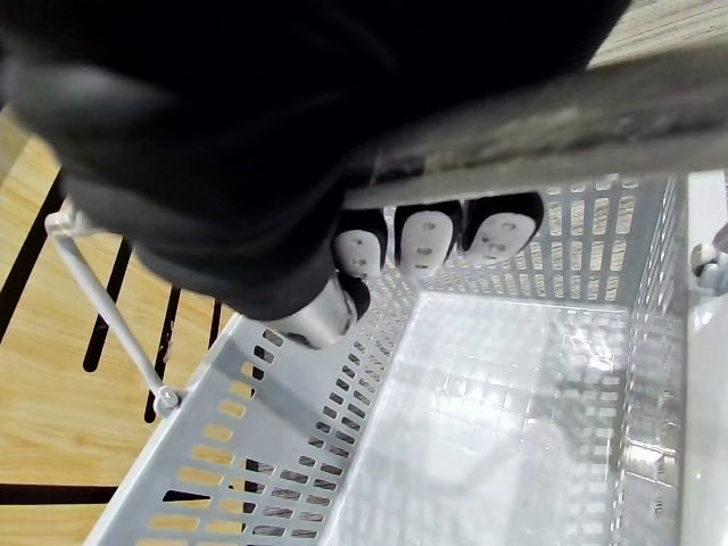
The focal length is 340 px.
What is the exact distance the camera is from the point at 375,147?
0.066 metres

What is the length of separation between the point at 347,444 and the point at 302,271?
29.6 cm

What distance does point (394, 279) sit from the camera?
0.345 metres

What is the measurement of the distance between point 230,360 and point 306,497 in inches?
6.02

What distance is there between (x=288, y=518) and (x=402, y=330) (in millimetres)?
205

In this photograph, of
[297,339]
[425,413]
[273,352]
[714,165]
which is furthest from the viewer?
[425,413]

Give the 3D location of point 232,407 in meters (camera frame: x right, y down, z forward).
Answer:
(-0.077, 0.078, 0.217)

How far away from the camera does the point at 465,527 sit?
10.85 inches

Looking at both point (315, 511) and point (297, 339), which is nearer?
point (297, 339)

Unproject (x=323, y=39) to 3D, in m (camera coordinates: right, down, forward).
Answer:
(-0.005, -0.036, 0.051)

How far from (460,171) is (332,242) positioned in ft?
0.121

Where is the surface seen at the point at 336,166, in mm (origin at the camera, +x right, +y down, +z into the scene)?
(-4, -23, 66)

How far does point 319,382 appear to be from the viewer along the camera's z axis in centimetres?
27.7

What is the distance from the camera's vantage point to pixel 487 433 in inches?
11.64

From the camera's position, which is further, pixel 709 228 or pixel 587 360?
pixel 587 360

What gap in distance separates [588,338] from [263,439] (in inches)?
10.96

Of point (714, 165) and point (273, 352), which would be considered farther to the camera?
point (273, 352)

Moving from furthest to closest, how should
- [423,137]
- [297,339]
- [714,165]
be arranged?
[297,339] > [423,137] > [714,165]

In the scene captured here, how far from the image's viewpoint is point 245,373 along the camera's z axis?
0.223m

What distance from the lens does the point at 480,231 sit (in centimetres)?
9.2

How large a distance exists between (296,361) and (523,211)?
0.200 metres

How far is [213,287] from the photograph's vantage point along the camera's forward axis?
0.249ft

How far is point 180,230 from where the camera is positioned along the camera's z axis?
0.061 meters
